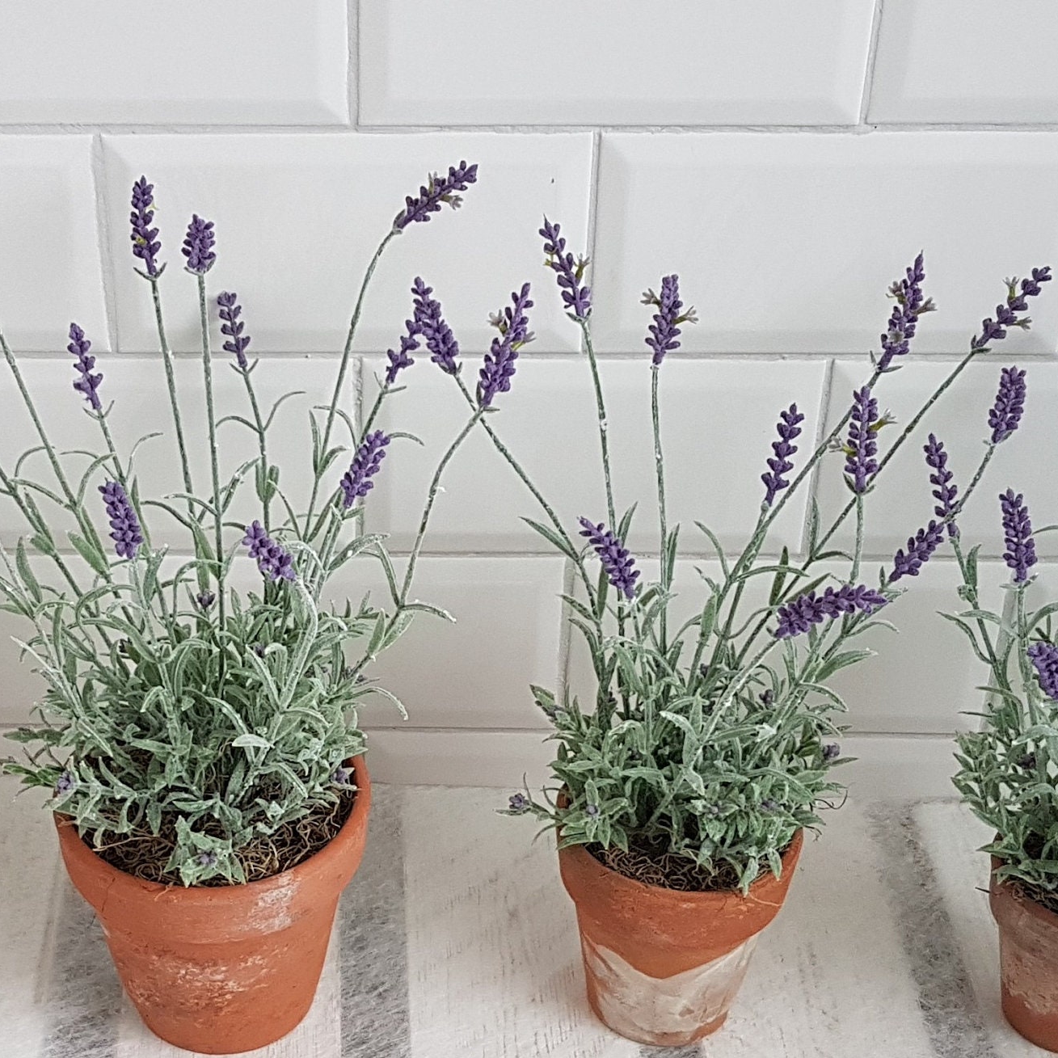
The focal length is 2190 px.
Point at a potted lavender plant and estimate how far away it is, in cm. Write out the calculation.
Pixel: (185, 639)
Edge pixels: (134, 187), (250, 1047)
Span in the image = √((250 − 134)² + (1047 − 187)²) = 868 px
Actual span ≈ 34.7 cm
Distance = focal length × actual span ÷ span in the image = 2190 × 34.7 ÷ 868 = 87.5 cm
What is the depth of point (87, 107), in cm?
88.0
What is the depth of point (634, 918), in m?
0.872
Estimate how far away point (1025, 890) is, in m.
0.888
